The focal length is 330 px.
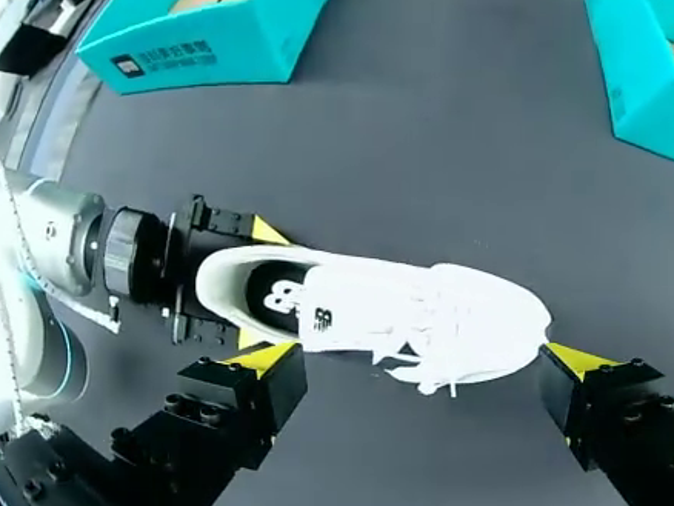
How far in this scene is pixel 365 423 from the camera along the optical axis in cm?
29.2

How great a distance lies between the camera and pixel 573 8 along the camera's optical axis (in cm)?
30.1

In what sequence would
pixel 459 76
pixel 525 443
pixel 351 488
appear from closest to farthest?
pixel 525 443
pixel 351 488
pixel 459 76

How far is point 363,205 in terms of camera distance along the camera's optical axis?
0.320 m

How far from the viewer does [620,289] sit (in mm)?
251

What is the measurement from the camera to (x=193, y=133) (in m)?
0.380

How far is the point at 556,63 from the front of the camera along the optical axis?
29.7 cm

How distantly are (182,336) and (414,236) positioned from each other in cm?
23.9

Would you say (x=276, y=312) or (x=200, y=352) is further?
(x=200, y=352)

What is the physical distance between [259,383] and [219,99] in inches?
15.79

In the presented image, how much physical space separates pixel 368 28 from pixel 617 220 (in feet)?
1.309

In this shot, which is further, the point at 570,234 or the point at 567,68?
the point at 567,68

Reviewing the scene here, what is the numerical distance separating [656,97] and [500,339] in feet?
0.991

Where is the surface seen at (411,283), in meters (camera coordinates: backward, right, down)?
(-0.217, 0.051, 0.021)

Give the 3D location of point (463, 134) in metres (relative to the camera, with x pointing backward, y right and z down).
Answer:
(-0.309, 0.131, -0.127)

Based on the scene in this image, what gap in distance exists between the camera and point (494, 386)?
0.890ft

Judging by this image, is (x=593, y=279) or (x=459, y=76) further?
(x=459, y=76)

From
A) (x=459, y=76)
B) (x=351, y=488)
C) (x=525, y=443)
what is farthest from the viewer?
(x=459, y=76)

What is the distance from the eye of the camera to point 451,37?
32.9cm

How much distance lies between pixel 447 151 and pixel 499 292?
0.161 meters

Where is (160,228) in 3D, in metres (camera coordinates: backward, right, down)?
(-0.249, -0.154, -0.017)

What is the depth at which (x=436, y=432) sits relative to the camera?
0.909 feet

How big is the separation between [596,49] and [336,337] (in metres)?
0.513
